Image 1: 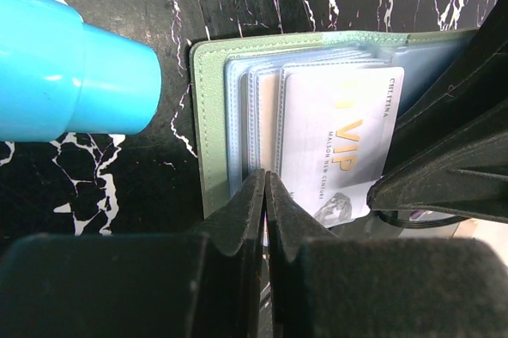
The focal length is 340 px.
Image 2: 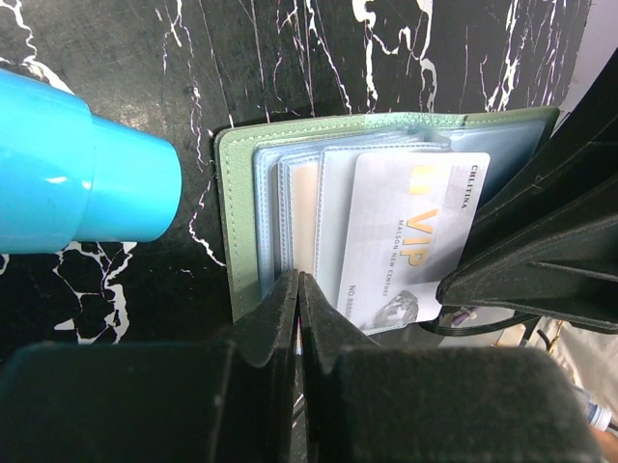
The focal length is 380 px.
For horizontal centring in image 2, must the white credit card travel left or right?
Left

